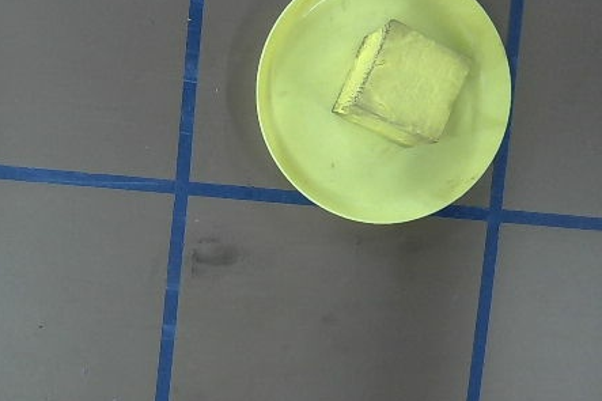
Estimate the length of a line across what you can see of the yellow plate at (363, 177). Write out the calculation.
Actual size: about 18.2 cm
Opposite edges: (257, 91), (510, 91)
Apparent size = 510 - 257 = 253 px
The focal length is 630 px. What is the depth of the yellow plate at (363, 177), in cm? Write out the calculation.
Depth = focal length * actual size / apparent size = 630 * 18.2 / 253 = 45.3 cm
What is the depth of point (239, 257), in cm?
46.3
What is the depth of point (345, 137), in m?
0.460
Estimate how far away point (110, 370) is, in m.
0.461
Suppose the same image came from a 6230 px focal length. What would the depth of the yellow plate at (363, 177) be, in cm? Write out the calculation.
Depth = focal length * actual size / apparent size = 6230 * 18.2 / 253 = 448.2 cm
